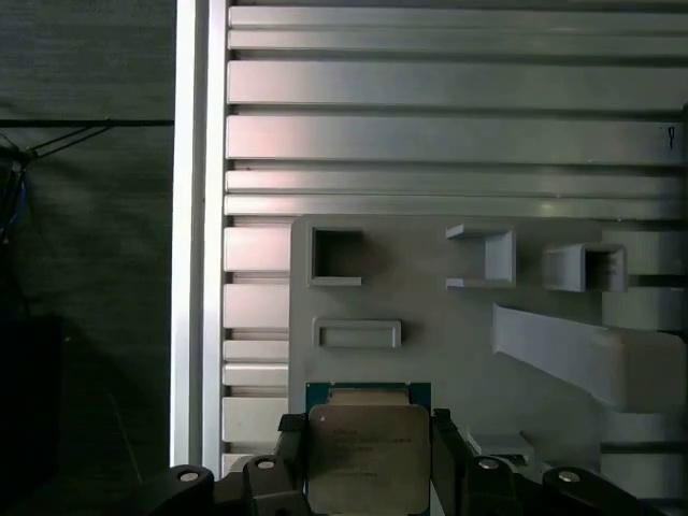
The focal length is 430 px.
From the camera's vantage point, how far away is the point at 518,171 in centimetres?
30.5

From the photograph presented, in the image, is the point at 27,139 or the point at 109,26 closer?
the point at 27,139

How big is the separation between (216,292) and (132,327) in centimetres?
97.3

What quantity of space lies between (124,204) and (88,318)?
1.054 feet

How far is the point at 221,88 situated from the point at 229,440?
0.817ft

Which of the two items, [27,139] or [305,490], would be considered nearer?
[305,490]

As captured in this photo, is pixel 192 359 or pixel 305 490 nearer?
pixel 305 490

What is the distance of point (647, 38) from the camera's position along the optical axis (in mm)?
307

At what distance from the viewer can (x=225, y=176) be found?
304 millimetres

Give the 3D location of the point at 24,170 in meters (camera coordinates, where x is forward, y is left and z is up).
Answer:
(1.156, 0.871, 0.253)

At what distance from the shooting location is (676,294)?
11.93 inches

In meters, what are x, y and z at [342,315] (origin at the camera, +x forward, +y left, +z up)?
(0.294, 0.000, -0.036)

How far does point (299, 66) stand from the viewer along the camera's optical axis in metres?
0.304

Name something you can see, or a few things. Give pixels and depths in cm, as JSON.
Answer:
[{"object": "cpu", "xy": [366, 462], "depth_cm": 14.7}, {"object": "grey fixture plate", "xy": [431, 311], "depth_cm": 29.5}, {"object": "slatted counter", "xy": [452, 106], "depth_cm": 30.5}]

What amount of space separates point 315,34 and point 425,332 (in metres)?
0.226

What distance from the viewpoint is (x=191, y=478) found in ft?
0.336

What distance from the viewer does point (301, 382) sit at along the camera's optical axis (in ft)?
0.956

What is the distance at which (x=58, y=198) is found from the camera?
1.154 metres
